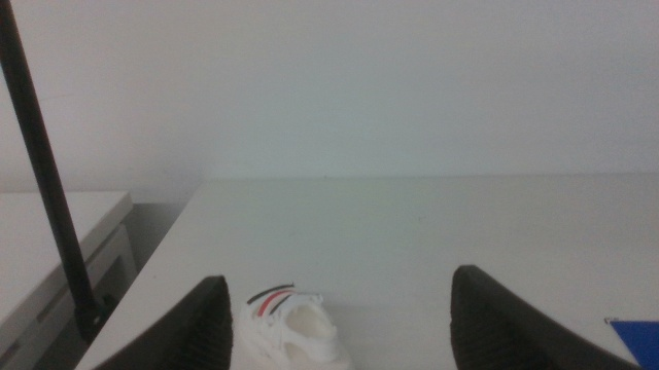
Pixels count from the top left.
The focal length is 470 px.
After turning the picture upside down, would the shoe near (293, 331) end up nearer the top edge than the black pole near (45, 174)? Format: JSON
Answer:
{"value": "yes"}
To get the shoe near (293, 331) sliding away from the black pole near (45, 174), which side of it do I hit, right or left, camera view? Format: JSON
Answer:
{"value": "left"}
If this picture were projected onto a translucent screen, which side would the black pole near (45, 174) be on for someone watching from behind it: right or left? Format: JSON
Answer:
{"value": "right"}
